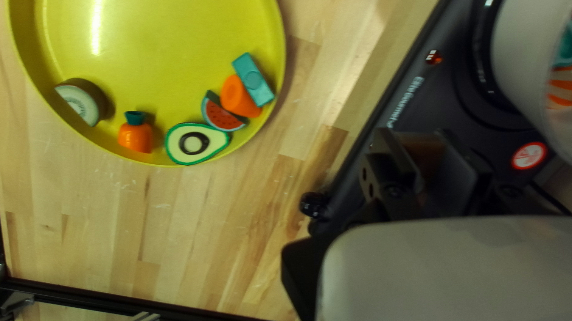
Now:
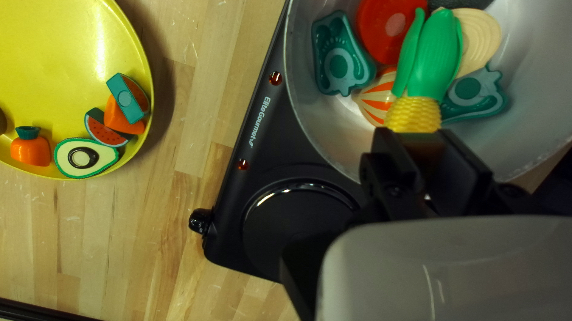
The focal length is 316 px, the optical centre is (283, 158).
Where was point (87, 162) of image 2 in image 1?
[198, 148]
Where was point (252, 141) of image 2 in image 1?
[392, 122]
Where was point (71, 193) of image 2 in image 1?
[165, 180]
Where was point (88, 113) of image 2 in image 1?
[207, 96]
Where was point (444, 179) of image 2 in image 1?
on the gripper
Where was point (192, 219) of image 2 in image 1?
[305, 203]
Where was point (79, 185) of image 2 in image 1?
[175, 171]
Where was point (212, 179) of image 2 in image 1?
[315, 162]
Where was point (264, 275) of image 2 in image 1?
hidden
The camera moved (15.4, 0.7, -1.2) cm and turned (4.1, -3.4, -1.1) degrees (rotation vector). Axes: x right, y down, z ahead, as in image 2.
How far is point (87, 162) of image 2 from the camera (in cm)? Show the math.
Same point in image 1: (198, 148)
Lens distortion: small
With the camera's turn undone = (198, 148) rotated by (-4.1, 3.4, 1.1) degrees = (218, 169)
Parallax in x = 218 − 87 = 131 px
Pixels from centre = 218 − 283 = -65 px
Depth = (focal length × move right − pixels from centre × move ahead) / parallax = (316 × 15.4 − (-65) × (-1.2)) / 131 = (4866.4 − 78) / 131 = 4788.4 / 131 = 36.6 cm
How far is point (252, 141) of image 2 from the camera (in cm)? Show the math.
Same point in image 1: (392, 122)
Lens distortion: small
With the camera's turn undone = (392, 122) rotated by (-4.1, 3.4, 1.1) degrees = (413, 147)
Parallax in x = 413 − 252 = 161 px
Pixels from centre = 413 − 283 = 130 px
Depth = (focal length × move right − pixels from centre × move ahead) / parallax = (316 × 15.4 − 130 × (-1.2)) / 161 = (4866.4 − (-156)) / 161 = 5022.4 / 161 = 31.2 cm
